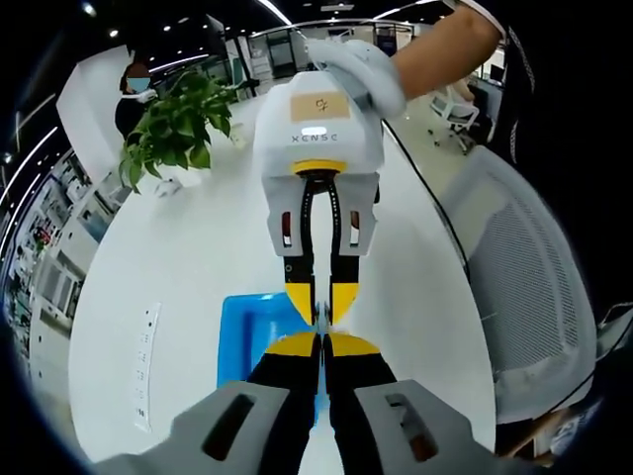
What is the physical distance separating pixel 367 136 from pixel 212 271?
368 mm

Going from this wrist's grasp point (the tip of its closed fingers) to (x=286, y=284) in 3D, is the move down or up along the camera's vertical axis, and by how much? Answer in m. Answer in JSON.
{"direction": "up", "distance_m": 0.022}

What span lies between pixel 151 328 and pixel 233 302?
0.779 ft

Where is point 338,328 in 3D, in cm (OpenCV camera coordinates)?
(2.7, 12.3, 26.4)

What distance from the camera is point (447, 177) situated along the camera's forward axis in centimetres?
149.5

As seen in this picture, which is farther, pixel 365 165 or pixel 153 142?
pixel 153 142

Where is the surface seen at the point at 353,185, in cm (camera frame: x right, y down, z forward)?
(2.5, -3.7, 14.4)

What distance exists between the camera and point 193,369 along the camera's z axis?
0.24 m

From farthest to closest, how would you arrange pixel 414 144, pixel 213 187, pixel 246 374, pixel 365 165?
pixel 414 144
pixel 213 187
pixel 246 374
pixel 365 165

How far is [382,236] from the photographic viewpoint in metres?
0.35

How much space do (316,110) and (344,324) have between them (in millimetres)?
259

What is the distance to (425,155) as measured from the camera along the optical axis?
1721 millimetres

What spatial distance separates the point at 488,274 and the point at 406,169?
30.8cm

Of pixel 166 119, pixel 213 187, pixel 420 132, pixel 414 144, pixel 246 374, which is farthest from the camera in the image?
pixel 420 132

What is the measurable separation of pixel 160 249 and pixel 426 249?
0.59 meters

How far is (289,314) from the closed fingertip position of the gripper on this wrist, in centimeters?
18.2

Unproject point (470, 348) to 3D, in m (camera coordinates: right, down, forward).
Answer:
(0.215, 0.158, 0.205)

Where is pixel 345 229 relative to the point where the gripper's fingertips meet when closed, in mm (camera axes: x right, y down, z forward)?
(16, -65, 35)

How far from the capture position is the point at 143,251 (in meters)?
0.42

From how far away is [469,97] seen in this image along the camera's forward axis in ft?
3.99

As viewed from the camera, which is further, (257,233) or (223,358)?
(257,233)

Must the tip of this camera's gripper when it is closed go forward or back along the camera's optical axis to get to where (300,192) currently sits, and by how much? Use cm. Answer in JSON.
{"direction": "forward", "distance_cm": 3.2}

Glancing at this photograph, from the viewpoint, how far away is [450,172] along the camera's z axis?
1530 mm

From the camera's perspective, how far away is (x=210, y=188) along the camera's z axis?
1.750ft

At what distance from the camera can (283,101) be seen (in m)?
0.08

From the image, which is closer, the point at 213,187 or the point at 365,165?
the point at 365,165

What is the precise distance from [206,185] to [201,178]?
46 mm
